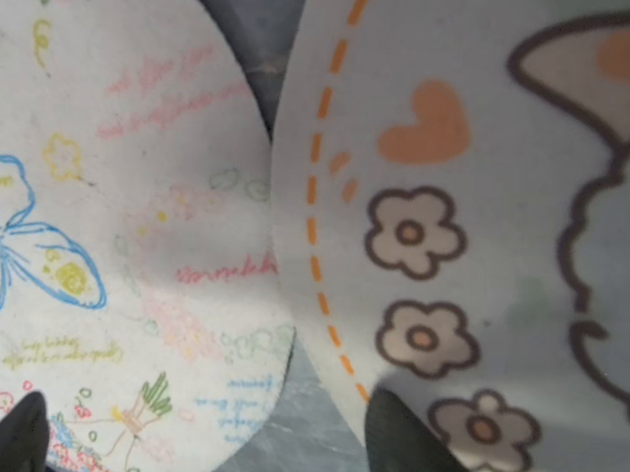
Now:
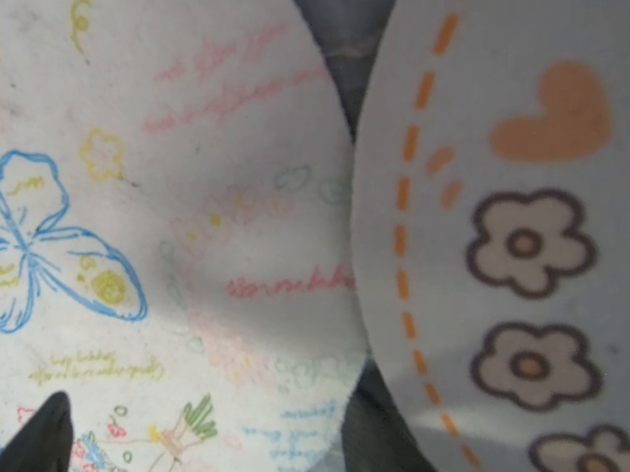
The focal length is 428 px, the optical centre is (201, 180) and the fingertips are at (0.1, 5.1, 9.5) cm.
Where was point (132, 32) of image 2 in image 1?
[85, 50]
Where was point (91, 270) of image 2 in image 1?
[56, 262]
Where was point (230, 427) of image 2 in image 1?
[183, 400]
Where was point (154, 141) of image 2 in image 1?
[107, 145]
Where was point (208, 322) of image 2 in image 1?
[161, 306]
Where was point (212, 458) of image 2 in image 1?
[168, 433]
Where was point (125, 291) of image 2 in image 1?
[85, 281]
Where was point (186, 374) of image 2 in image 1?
[143, 355]
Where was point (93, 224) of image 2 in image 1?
[56, 220]
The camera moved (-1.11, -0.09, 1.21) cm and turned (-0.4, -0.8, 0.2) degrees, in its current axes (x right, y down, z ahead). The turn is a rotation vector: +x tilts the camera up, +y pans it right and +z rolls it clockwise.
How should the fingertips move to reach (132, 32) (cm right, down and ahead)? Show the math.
Same point in image 1: (85, 50)
Lens distortion: small
Without the rotation = (85, 50) rotated by (0.4, 0.8, -0.2) degrees = (91, 48)
Disparity in x = 91 - 132 = -41 px
Pixels from centre = 91 - 201 = -110 px
Depth = (focal length * move right - pixels from centre * move ahead) / disparity = (428 * (-1.11) - (-110) * 1.21) / (-41) = (-475.08 - (-133.1)) / (-41) = -341.98 / (-41) = 8.3 cm
Right of the camera: about -1.4 cm
Down from the camera: about -2.7 cm
Offset = (right, down, depth) - fingertips = (-1.4, -2.7, 8.3) - (0.1, 5.1, 9.5) = (-1.5, -7.8, -1.2) cm
Between the fingers? no
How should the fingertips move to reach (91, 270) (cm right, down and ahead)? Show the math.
Same point in image 1: (56, 262)
Lens distortion: small
Without the rotation = (56, 262) rotated by (0.4, 0.8, -0.2) degrees = (63, 259)
Disparity in x = 63 - 91 = -28 px
Pixels from centre = 63 - 201 = -138 px
Depth = (focal length * move right - pixels from centre * move ahead) / disparity = (428 * (-1.11) - (-138) * 1.21) / (-28) = (-475.08 - (-166.98)) / (-28) = -308.1 / (-28) = 11.0 cm
Right of the camera = (x - centre x) * depth / focal length = (91 - 201) * 11.0 / 428 = -2.8 cm
Down from the camera = (y - centre y) * depth / focal length = (270 - 180) * 11.0 / 428 = 2.3 cm
Offset = (right, down, depth) - fingertips = (-2.8, 2.3, 11.0) - (0.1, 5.1, 9.5) = (-2.9, -2.8, 1.5) cm
Between the fingers? no
